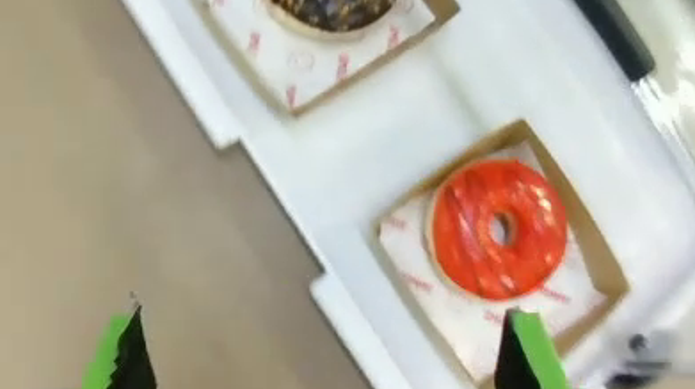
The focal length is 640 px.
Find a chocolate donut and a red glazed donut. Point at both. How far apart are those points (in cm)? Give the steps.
Chocolate donut: at (342, 2), depth ≈ 40.2 cm
Red glazed donut: at (496, 222), depth ≈ 40.0 cm
Gap in the image plane ≈ 17.3 cm
Depth gap = 40.2 - 40.0 = 0.2 cm
Distance = √(gap in the image plane² + depth gap²) = √(17.3² + 0.2²) = 17.3 cm
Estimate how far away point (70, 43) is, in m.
0.407
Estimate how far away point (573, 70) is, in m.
0.456
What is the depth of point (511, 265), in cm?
38.1
